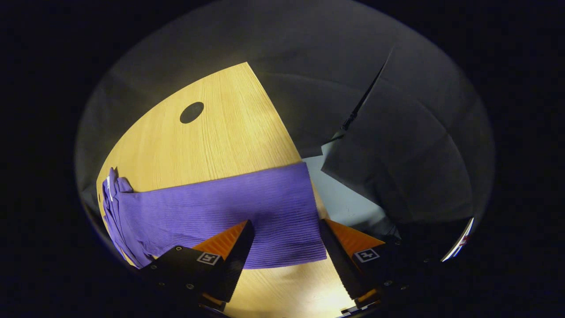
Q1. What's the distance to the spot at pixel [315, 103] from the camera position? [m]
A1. Depth: 0.417m.

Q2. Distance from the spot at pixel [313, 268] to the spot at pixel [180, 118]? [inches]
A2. About 12.8in apart.

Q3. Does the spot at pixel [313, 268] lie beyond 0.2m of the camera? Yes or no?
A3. No.

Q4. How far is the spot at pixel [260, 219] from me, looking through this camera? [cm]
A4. Estimated at 14.0cm.

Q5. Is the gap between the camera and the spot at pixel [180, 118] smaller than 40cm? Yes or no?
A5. Yes.

